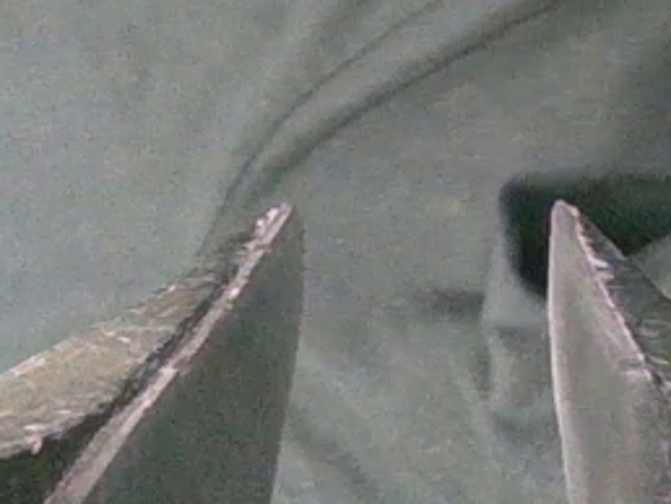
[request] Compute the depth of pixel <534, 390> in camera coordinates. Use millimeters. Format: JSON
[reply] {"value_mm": 222}
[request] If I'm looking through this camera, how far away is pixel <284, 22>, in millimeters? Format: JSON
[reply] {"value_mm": 220}
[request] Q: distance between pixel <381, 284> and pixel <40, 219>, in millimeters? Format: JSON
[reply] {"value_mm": 132}
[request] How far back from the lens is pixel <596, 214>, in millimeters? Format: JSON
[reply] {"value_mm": 194}
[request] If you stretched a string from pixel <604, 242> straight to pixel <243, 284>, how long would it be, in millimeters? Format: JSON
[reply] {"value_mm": 45}
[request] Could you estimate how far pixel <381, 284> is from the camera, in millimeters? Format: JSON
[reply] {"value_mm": 241}
